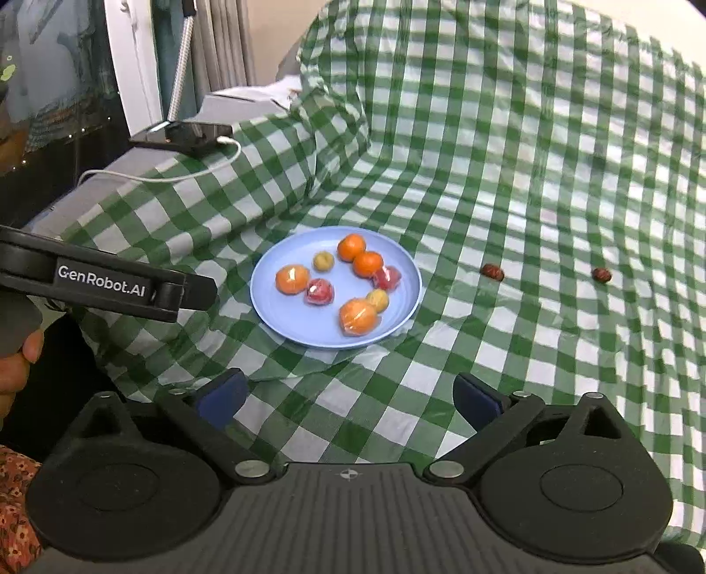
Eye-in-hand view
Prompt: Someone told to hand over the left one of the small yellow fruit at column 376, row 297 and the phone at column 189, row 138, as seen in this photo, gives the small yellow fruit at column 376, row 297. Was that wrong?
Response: yes

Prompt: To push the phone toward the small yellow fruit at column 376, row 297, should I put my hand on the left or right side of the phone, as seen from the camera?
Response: left

